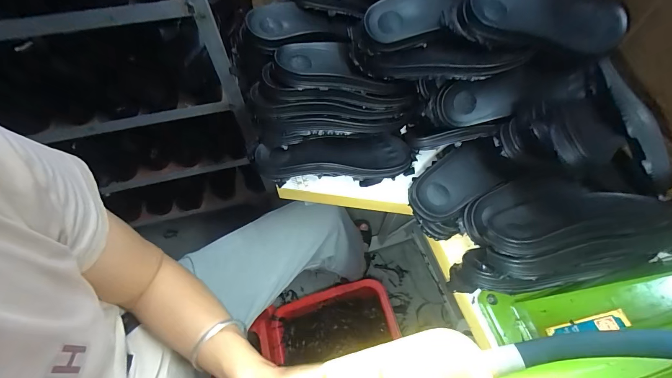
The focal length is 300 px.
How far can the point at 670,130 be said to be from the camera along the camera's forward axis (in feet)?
1.459

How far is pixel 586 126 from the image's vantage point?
17.40 inches

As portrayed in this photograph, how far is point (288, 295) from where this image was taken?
1.149m

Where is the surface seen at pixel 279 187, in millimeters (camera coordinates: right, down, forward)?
(-86, -2, 465)

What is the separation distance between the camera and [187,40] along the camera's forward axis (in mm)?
828

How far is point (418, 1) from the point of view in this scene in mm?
413

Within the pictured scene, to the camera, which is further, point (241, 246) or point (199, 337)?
point (241, 246)

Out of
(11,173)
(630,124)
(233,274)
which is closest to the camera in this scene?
(11,173)

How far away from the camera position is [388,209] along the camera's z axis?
1.583 feet

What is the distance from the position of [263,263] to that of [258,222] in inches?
3.55

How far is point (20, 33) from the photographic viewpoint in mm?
570

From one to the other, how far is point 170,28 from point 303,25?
1.805 feet

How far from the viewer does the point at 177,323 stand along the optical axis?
0.325 metres

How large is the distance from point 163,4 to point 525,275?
705 millimetres

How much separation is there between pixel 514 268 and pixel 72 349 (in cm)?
40.9

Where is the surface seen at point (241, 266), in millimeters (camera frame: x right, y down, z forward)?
(-176, 145, 566)

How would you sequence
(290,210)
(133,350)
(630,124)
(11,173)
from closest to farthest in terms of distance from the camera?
(11,173), (133,350), (630,124), (290,210)

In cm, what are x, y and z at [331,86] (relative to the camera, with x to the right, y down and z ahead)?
(-0.6, -14.6, 43.3)

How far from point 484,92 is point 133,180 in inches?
38.34

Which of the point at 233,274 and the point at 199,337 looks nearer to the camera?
the point at 199,337

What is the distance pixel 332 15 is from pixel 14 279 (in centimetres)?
48.8

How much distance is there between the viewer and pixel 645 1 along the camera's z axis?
41.2 centimetres
